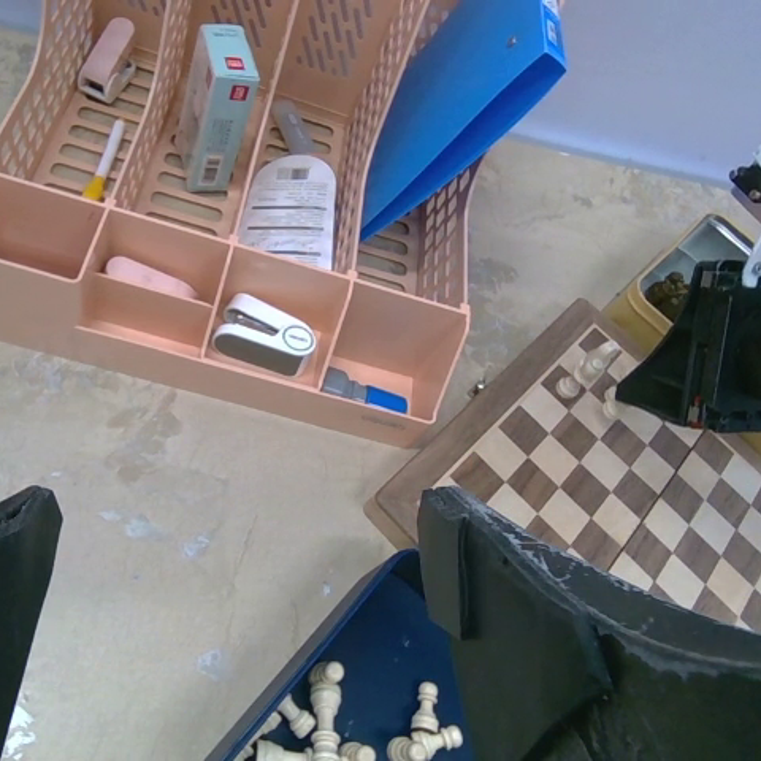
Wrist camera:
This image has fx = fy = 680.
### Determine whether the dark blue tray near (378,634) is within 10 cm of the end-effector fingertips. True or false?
false

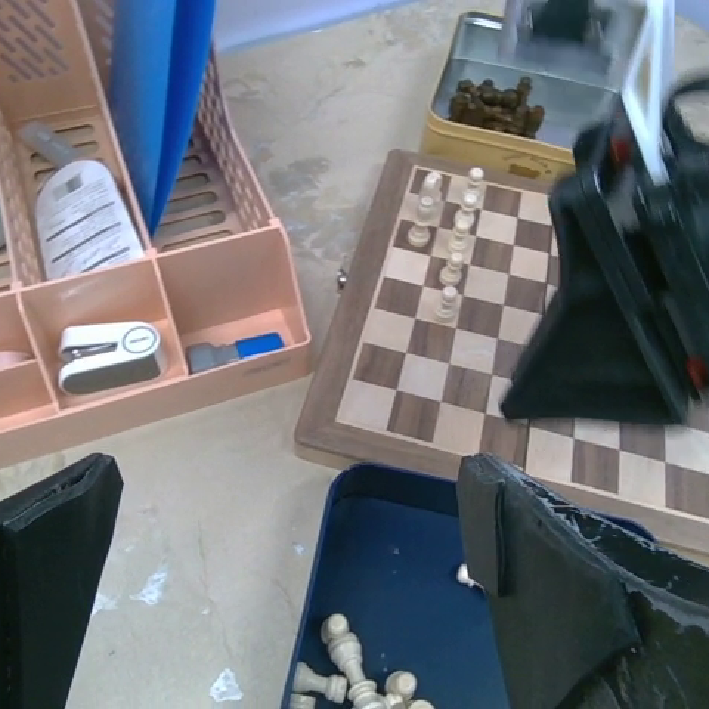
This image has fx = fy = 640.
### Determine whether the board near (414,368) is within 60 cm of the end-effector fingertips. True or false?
true

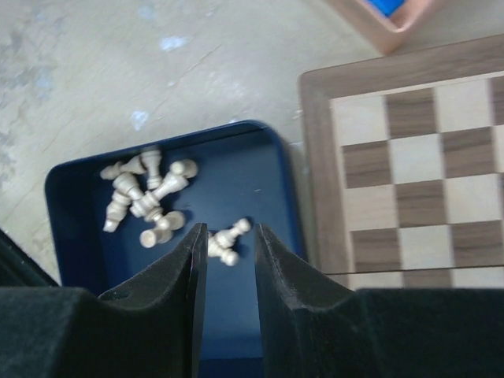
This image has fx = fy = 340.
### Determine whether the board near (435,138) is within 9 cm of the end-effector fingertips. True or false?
false

